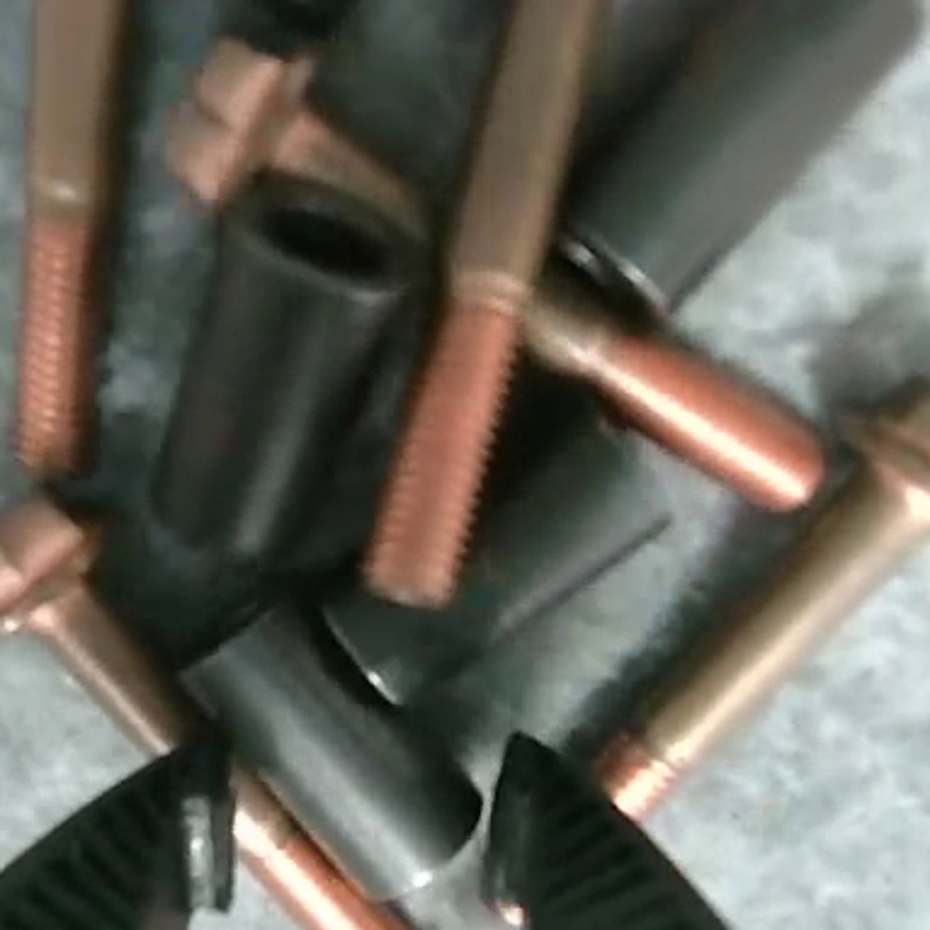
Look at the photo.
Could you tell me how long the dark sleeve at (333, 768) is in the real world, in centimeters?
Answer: 3.3 cm
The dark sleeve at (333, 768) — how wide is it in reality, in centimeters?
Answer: 1.5 cm
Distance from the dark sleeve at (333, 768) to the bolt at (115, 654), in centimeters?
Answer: 2.6 cm
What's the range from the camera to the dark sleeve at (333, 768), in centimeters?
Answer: 11.2 cm
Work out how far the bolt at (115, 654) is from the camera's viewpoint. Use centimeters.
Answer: 11.6 cm
